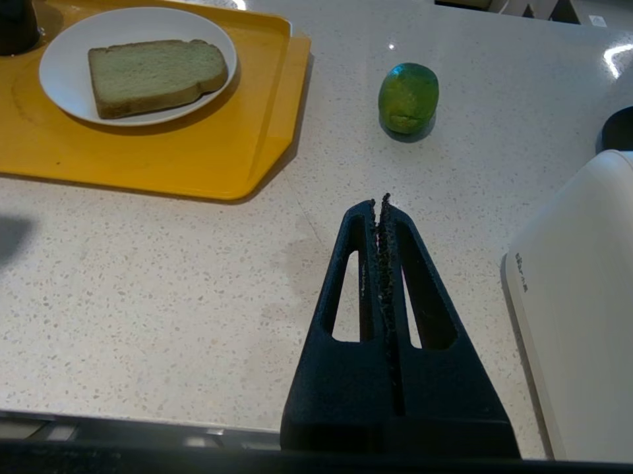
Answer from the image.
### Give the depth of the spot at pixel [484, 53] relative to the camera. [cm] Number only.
55.4

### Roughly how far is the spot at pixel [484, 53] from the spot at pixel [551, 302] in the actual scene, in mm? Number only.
391

